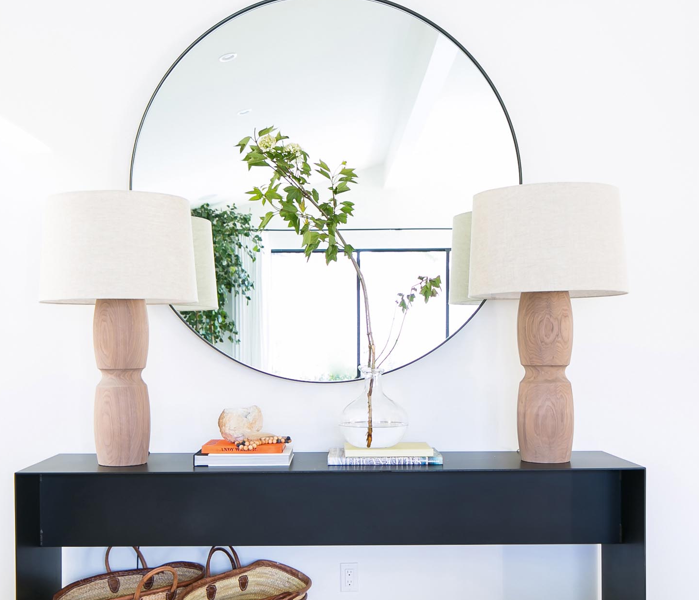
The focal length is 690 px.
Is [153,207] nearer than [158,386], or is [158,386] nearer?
[153,207]

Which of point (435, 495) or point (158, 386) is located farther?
point (158, 386)

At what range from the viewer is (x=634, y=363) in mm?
2358

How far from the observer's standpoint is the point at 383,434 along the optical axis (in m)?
2.12

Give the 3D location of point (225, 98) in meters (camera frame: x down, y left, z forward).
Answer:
(-0.67, 0.41, 2.34)

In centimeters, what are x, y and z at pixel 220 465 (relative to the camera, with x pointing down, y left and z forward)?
(49, 38, 202)

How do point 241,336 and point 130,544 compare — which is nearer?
point 130,544

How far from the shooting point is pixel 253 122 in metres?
2.32

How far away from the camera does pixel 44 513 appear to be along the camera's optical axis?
198cm

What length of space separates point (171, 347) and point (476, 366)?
1040 millimetres

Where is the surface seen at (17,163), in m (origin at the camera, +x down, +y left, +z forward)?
(-0.46, 1.13, 2.36)

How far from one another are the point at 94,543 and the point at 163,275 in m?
0.80

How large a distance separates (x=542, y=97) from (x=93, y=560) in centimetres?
220

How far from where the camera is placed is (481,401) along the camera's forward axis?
7.70 ft

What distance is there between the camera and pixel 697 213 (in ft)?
7.78

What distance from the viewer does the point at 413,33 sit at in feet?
7.76

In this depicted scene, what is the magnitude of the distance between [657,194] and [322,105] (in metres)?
1.17

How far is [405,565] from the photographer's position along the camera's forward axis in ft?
7.59

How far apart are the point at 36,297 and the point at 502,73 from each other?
1.76 metres

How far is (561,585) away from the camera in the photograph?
231cm

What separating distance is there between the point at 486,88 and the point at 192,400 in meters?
1.45
